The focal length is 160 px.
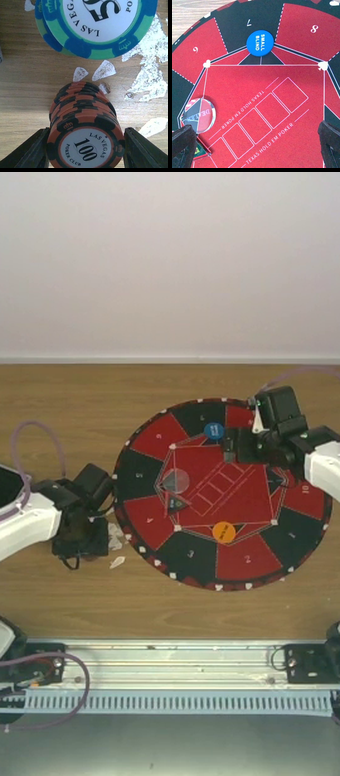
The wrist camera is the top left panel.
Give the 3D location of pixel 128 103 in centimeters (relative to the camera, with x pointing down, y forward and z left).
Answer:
(1.4, 11.8, -3.3)

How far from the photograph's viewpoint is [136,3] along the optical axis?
0.177 feet

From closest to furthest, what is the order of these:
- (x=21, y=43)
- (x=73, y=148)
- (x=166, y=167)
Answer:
(x=166, y=167) < (x=73, y=148) < (x=21, y=43)

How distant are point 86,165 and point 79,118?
0.092ft

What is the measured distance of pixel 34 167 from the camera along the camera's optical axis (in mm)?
74

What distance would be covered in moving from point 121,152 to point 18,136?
0.082 metres

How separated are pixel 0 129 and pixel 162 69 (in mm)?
127

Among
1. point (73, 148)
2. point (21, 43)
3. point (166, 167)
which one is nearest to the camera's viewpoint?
point (166, 167)

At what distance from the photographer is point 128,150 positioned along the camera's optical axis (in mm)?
87

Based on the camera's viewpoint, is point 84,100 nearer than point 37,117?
Yes

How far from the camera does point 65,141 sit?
0.249ft

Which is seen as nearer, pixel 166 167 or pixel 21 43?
pixel 166 167

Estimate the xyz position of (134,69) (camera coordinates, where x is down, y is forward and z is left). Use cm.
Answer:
(-1.0, 10.9, -3.5)

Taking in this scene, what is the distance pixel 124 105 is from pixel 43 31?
78 millimetres

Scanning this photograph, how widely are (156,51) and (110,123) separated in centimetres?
6.3

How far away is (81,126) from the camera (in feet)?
0.243

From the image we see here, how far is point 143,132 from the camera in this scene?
0.417 feet

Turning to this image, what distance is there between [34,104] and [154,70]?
0.291 ft

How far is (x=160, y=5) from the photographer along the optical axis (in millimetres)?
95

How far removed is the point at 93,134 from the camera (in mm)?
76

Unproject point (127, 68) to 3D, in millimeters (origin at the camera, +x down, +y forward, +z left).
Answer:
(-11, 108, -30)

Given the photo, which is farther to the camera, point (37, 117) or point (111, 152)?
point (37, 117)

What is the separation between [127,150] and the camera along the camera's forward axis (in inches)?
3.53
